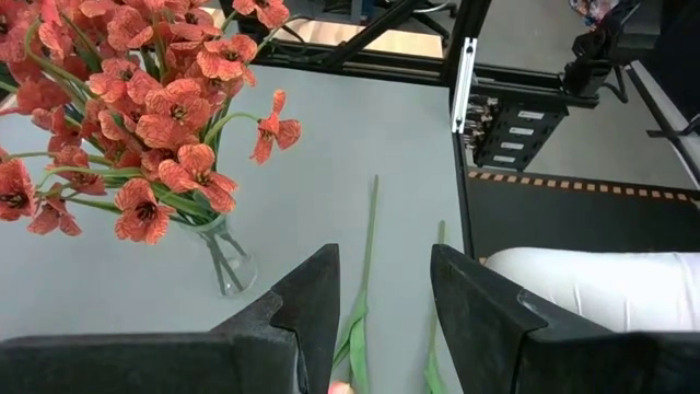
1. what depth is the point at (568, 211) at
Report lengths in cm. A rough figure will do. Digits only.
162
2. How far from the camera would you say the point at (112, 174) is in cm? A rough figure will do. Digits only.
19
3. Please report the distance between the lens and the point at (101, 231). Report lengths in cm. A rough figure will do. Digits only.
45
4. Which has the larger depth value, the point at (566, 152) or the point at (475, 223)?
point at (566, 152)
5. For this image, determine the depth of the point at (269, 314). Report lengths in cm. A rough figure will do. Digits only.
6
